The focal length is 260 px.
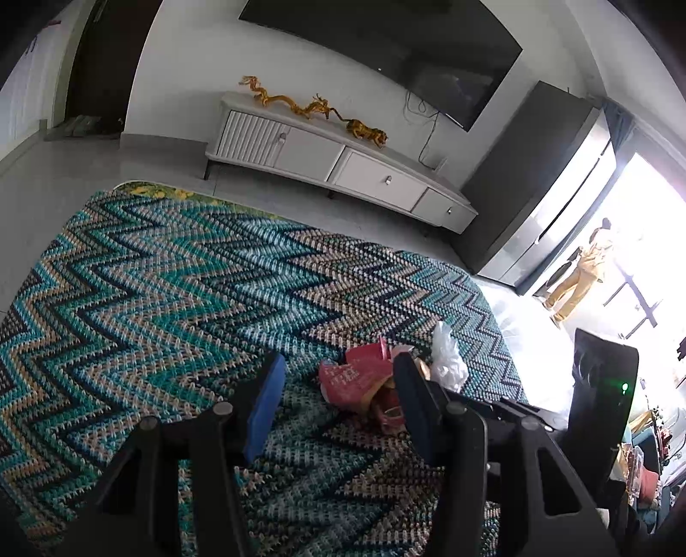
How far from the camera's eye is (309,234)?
282 millimetres

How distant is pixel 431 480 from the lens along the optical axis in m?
0.157

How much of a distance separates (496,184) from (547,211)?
1.458 feet

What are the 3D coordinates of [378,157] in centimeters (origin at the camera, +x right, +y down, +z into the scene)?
(20.4, -68.4, 124.2)

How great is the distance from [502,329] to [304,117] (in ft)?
5.664

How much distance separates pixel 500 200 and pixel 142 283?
204.0cm

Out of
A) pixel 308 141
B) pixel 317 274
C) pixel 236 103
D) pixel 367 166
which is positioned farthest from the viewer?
pixel 367 166

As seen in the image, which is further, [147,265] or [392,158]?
[392,158]

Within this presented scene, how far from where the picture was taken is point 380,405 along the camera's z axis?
15.9 centimetres

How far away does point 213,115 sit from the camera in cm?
102.6

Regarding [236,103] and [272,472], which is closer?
[272,472]

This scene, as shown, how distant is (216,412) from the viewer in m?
0.071

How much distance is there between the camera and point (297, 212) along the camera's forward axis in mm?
1196

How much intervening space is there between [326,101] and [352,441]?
1.413 metres

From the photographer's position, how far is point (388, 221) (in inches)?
64.10

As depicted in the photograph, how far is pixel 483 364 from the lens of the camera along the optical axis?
286 millimetres

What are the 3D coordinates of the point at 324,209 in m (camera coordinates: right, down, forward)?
(-0.076, -0.417, 1.339)
